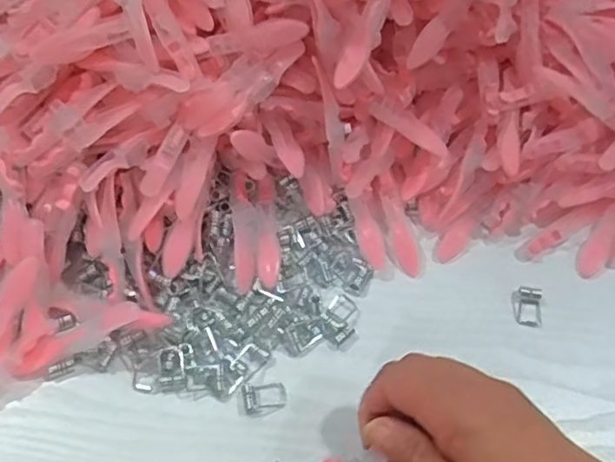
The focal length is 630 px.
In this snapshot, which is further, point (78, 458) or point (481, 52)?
point (481, 52)

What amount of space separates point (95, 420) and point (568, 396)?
25.2 centimetres

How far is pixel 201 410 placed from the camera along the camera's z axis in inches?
13.03

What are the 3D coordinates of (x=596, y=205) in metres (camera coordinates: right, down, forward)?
(0.185, -0.016, 0.407)

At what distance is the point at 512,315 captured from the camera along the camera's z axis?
0.372 m

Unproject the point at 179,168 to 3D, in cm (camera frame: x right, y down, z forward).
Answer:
(-7.1, -3.5, 35.3)

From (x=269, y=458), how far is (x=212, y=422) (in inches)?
1.38

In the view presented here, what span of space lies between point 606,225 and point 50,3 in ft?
1.158

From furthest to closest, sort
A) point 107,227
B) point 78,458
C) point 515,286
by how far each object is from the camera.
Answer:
point 515,286 > point 107,227 > point 78,458

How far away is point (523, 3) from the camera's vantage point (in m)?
0.392

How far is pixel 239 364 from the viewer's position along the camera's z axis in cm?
34.3

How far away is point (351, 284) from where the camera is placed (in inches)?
14.68

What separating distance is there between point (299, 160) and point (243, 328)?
0.338ft

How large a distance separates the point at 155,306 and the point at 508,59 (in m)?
0.271

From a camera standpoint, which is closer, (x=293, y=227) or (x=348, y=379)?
(x=348, y=379)

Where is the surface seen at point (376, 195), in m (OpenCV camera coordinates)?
(0.043, -0.022, 0.392)

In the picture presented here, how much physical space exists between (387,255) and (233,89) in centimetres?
13.5

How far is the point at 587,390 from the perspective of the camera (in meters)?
0.348

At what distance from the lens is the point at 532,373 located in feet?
1.151

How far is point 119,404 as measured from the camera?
1.083ft

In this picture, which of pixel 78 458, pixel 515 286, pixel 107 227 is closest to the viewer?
pixel 78 458

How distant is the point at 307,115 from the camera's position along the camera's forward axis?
393 millimetres
